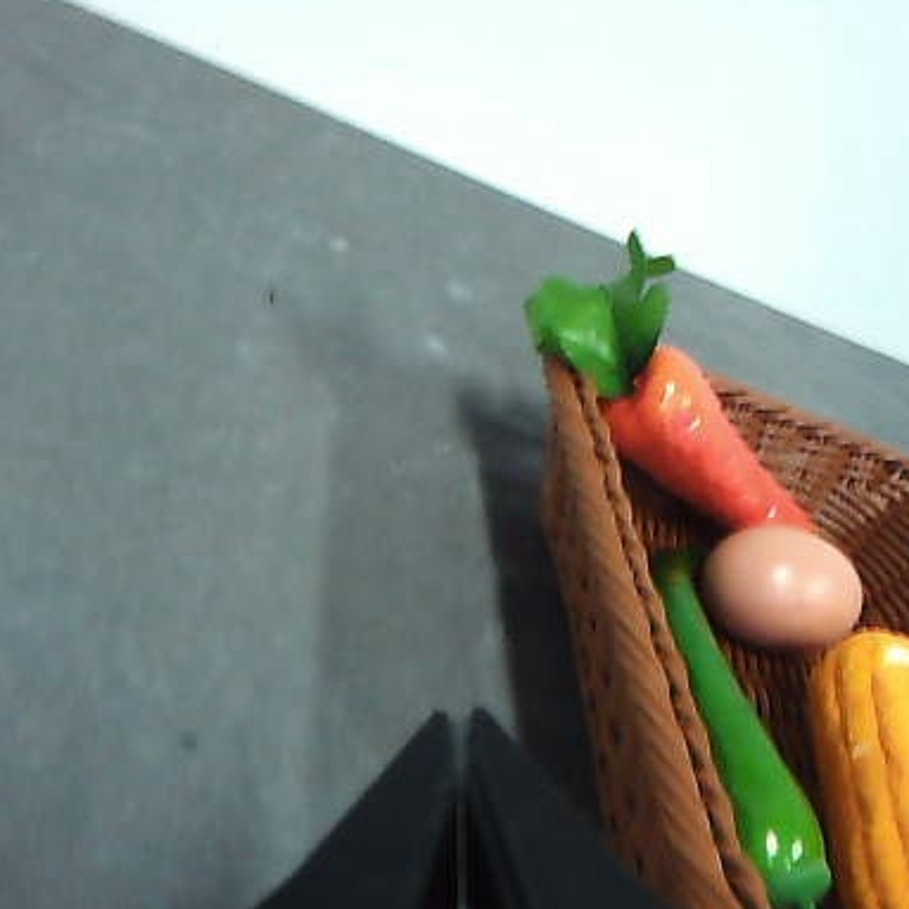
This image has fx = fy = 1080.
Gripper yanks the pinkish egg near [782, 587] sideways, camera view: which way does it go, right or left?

left

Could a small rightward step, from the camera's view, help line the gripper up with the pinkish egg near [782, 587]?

yes

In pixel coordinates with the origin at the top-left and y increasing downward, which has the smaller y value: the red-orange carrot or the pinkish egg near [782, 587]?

the red-orange carrot

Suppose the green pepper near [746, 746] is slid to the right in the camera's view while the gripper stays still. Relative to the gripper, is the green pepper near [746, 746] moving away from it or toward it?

away from it

